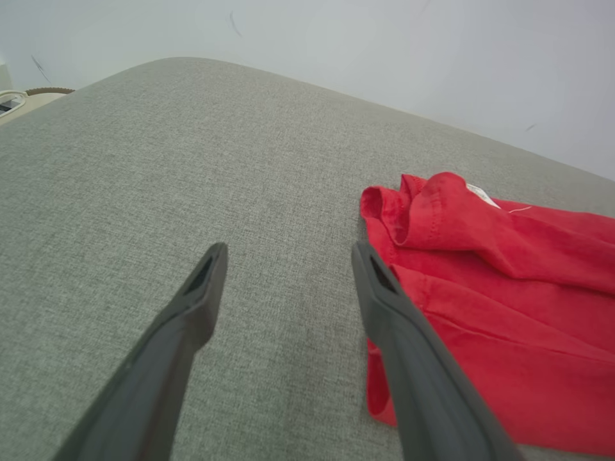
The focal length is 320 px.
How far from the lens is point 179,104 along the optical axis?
271 millimetres

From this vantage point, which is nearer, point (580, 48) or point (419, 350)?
point (419, 350)

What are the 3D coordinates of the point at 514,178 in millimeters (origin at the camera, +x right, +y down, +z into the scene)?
(193, -49, 302)

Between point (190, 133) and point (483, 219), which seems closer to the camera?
point (483, 219)

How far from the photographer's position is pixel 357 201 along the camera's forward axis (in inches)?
8.56

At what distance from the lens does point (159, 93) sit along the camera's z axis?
28.3 cm

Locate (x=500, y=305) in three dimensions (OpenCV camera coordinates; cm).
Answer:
(9.9, 3.9, 16.7)

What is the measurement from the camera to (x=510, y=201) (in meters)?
0.262

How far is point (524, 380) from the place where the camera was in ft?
0.491

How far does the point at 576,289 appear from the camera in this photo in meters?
0.196

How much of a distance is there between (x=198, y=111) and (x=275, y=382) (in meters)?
0.229

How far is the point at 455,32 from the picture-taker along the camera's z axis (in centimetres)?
48.9

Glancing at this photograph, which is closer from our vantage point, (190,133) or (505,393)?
(505,393)

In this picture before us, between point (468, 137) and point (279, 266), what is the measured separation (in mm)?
309

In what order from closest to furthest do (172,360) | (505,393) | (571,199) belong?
(172,360) < (505,393) < (571,199)

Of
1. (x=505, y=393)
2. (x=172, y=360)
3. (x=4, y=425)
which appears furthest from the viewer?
(x=505, y=393)

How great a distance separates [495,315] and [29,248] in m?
0.239

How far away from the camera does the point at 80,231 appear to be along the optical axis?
157 millimetres

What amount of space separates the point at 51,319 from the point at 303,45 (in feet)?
1.790

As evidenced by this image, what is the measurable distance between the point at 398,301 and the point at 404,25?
0.550m

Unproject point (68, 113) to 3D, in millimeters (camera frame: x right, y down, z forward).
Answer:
(-198, -97, 236)

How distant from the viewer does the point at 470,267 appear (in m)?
0.186

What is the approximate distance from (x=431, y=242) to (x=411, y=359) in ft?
0.385
